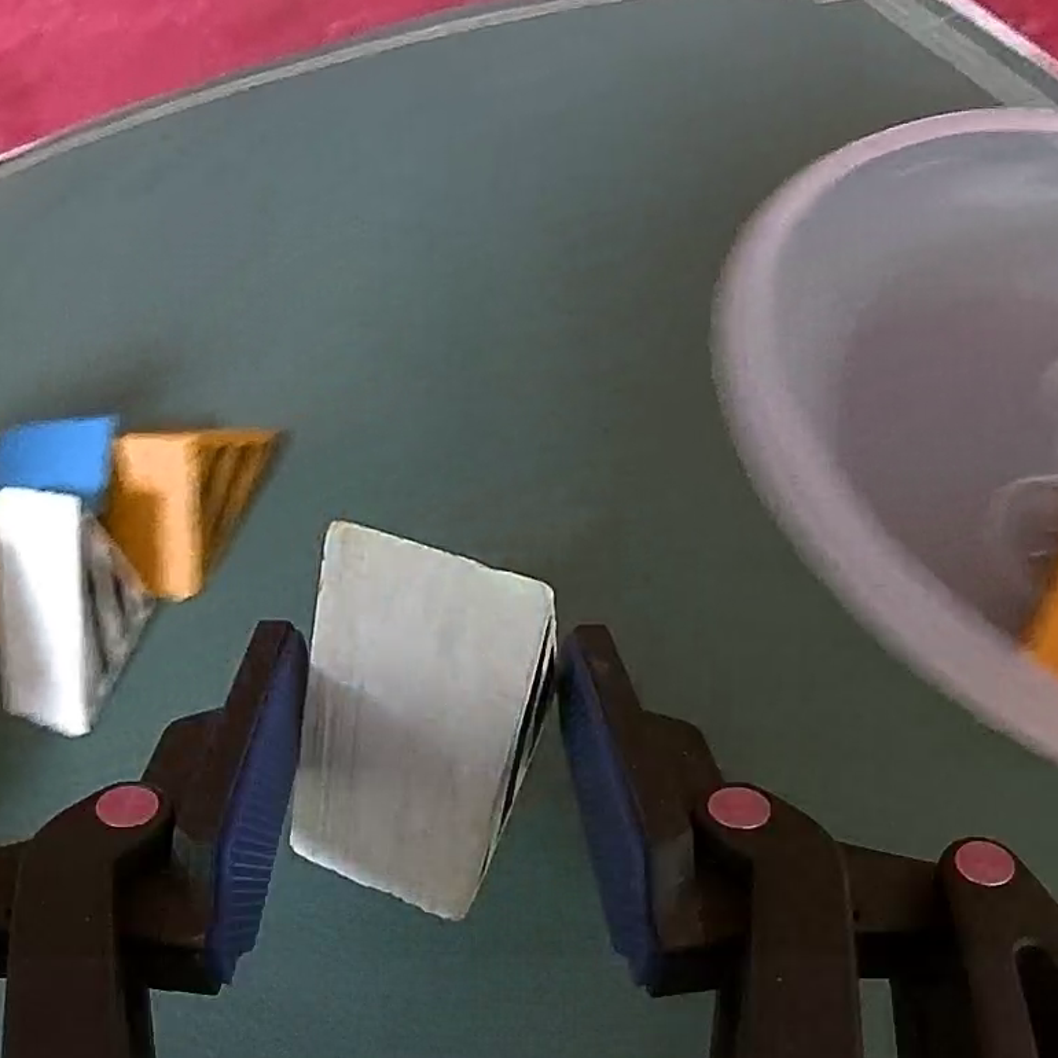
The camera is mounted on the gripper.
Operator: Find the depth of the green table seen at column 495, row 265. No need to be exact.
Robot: From the viewpoint of this photo, the green table seen at column 495, row 265 is 28 centimetres away.
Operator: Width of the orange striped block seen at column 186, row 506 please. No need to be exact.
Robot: The orange striped block seen at column 186, row 506 is roughly 4 centimetres across.
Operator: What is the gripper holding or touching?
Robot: A whitish block between its jaws
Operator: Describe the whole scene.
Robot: Two dark gripper jaws with blue pads sit on either side of a whitish block above a dark green surface. Blue, orange and white blocks are clustered on the left, and a pale round container with something orange inside is on the right. Bright pinkish-red material is visible beyond the edge of the surface.
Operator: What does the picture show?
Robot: A gripper is positioned around a whitish block on a dark green surface, with other coloured blocks and a pale bowl-like container nearby.
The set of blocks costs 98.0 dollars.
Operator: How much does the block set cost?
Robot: The block set costs 98.0 dollars.
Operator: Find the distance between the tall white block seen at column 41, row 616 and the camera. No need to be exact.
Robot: The distance between the lens and the tall white block seen at column 41, row 616 is 19 centimetres.
